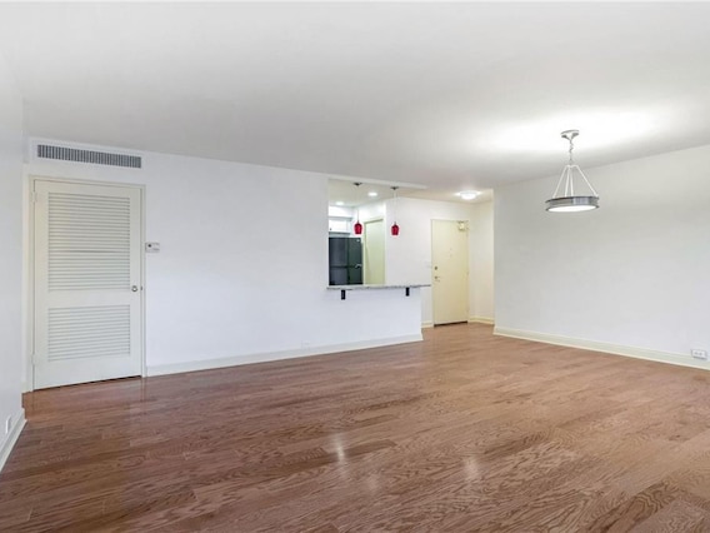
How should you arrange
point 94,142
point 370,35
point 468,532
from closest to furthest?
point 468,532 < point 370,35 < point 94,142

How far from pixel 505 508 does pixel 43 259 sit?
4.72 metres

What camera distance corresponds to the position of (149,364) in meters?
4.81

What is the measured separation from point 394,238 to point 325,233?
8.01 feet

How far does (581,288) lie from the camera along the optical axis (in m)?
5.84

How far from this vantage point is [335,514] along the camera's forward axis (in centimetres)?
204

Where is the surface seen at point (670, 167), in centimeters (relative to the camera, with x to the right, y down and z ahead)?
(382, -120, 489)

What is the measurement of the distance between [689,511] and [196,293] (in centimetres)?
479

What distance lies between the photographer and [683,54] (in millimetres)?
2548

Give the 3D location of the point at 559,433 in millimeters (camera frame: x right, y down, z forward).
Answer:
(1475, 1203, 2945)

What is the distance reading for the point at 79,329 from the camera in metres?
4.51

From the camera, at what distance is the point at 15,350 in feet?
9.89

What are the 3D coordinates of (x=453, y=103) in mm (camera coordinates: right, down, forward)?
(798, -1321, 3344)

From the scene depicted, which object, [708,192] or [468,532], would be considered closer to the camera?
[468,532]

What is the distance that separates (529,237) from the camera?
660cm

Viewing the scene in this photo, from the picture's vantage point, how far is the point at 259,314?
5.46 metres

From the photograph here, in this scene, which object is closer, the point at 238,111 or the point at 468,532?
the point at 468,532

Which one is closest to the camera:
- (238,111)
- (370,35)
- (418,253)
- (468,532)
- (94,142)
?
(468,532)

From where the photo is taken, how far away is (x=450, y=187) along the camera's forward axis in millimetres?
6984

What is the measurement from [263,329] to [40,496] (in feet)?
10.7

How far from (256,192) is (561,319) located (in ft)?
15.6

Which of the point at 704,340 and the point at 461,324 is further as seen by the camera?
the point at 461,324

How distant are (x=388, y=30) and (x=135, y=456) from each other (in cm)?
304
